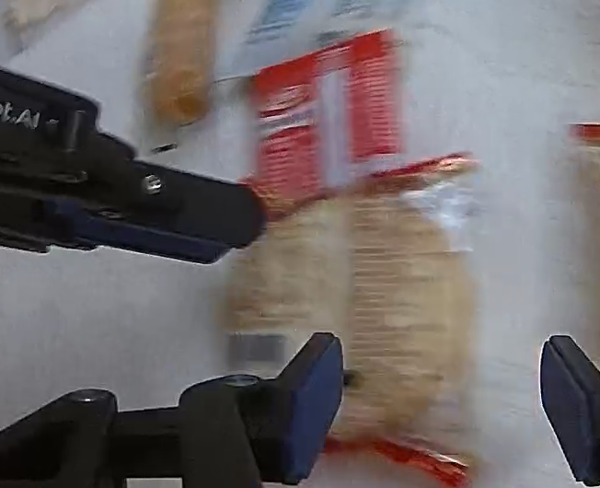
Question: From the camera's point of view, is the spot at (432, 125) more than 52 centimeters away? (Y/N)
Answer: N

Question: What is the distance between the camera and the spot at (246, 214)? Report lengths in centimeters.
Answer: Around 20 centimeters.

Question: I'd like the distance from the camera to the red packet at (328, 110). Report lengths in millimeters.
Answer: I'd say 278 millimeters.

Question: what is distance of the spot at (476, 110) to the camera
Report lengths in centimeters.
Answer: The depth is 27 centimeters.

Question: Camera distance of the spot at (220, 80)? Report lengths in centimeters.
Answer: 34 centimeters, roughly.

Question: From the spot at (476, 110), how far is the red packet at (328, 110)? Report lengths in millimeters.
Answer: About 60 millimeters, straight-line.

